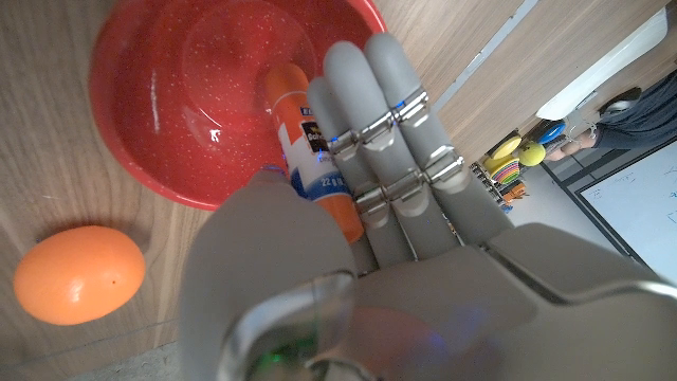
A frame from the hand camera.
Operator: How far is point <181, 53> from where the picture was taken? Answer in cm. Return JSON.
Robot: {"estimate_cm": 14}
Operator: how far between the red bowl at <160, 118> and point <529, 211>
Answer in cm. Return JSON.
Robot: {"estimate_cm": 234}
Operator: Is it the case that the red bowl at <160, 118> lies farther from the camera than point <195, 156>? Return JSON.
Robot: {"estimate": false}
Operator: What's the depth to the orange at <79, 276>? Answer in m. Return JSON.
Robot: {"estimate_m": 0.18}
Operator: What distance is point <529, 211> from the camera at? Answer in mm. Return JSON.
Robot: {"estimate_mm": 1844}
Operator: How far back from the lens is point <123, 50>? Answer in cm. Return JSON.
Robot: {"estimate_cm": 9}
